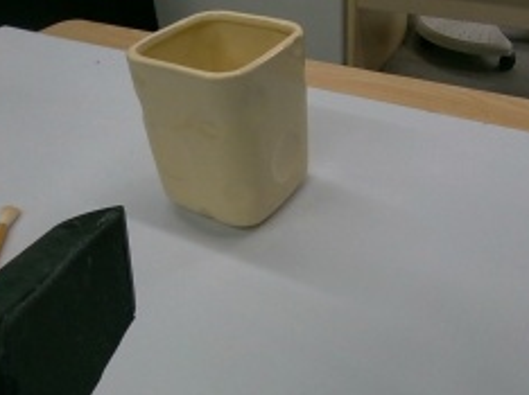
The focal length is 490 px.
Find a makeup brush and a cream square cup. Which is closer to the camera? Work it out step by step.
Makeup brush: at (10, 213), depth ≈ 32.4 cm
Cream square cup: at (233, 141), depth ≈ 25.9 cm
Comparison: 25.9 < 32.4
Answer: cream square cup
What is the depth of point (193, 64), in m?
0.31
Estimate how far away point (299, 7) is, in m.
1.53
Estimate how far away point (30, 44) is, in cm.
57.4
